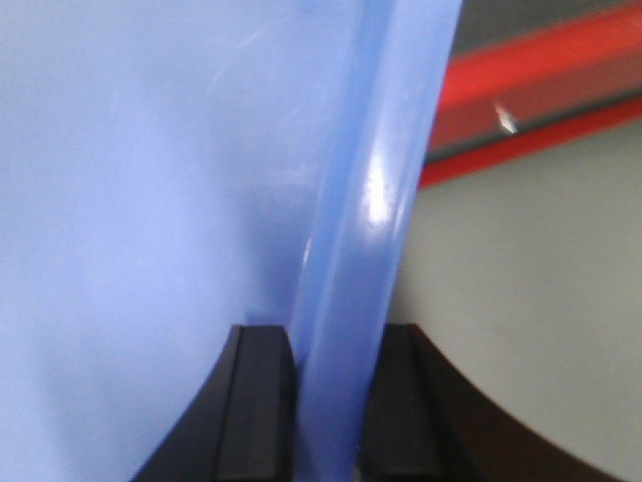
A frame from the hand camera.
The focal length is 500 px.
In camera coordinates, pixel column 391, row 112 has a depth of 10.7 cm.
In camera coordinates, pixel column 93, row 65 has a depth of 15.0 cm.
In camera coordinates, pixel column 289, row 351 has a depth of 10.2 cm.
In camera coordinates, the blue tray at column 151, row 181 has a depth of 14.7 cm.
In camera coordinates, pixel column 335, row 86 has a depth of 13.7 cm.
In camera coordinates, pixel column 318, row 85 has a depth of 13.9 cm.
